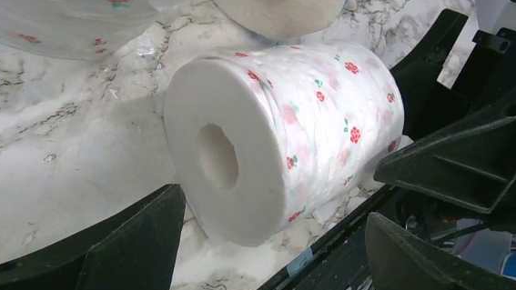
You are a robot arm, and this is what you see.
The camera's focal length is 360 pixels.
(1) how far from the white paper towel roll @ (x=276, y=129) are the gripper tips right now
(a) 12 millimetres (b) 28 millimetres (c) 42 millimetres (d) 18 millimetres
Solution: c
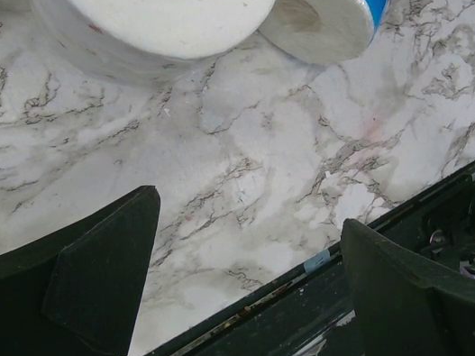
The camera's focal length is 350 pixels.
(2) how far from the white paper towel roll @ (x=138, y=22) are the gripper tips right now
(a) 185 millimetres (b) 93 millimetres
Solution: b
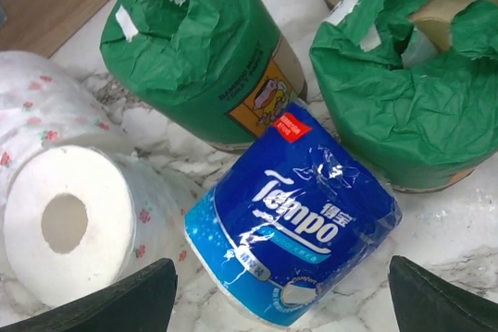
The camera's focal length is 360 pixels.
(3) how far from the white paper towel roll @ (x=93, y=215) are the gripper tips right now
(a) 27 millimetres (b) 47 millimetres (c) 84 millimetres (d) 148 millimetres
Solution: d
